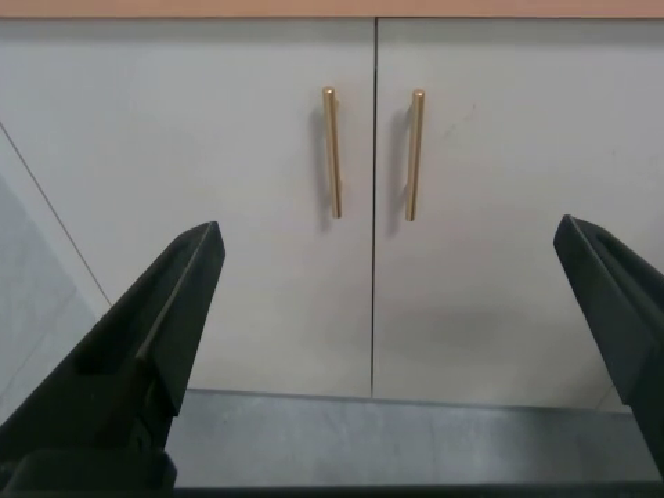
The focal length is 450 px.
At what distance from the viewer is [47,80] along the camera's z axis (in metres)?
0.421

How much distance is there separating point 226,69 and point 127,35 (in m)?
0.083

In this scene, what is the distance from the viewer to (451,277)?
0.557m

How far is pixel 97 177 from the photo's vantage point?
0.494 meters

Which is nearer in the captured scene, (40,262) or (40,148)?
(40,148)

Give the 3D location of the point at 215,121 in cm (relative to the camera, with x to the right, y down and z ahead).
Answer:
(-11.1, -12.2, 43.3)

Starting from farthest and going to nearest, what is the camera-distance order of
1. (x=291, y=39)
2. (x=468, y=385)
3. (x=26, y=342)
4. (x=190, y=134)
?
(x=468, y=385), (x=26, y=342), (x=190, y=134), (x=291, y=39)

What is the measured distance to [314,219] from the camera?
0.509m

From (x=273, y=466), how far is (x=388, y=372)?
285mm

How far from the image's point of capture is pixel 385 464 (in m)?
0.791

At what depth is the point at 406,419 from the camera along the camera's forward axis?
846mm

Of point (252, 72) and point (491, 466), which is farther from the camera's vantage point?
point (491, 466)

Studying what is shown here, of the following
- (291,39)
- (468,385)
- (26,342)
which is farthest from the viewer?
(468,385)

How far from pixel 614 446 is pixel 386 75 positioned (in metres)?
0.822

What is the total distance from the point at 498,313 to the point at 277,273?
11.98 inches

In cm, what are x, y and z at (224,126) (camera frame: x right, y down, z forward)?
(-10.2, -11.8, 43.7)

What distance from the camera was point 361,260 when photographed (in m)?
0.548

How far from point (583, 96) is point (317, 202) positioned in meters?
0.277

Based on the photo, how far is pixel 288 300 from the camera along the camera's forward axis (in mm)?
612

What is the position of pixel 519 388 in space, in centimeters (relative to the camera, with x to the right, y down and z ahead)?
(31.5, 23.3, 72.3)

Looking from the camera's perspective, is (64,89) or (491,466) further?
(491,466)

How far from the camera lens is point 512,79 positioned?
1.243 feet

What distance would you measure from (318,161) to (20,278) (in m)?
0.389
